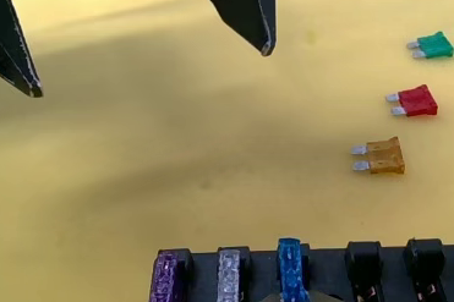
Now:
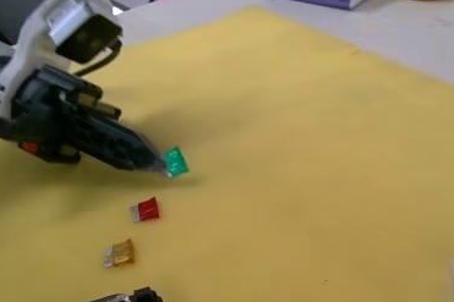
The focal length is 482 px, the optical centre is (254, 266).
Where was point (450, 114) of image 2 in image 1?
out of view
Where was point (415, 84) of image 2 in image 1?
out of view
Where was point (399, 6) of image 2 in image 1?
out of view
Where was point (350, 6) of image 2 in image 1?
out of view
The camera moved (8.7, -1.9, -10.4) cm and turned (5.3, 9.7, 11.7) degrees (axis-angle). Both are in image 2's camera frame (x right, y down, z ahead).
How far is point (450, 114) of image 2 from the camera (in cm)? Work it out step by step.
Match in image 1: out of view, so can't triangulate
Depth ≈ 39.7 cm
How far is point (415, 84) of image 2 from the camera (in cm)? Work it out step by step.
Match in image 1: out of view, so can't triangulate
Depth ≈ 43.5 cm
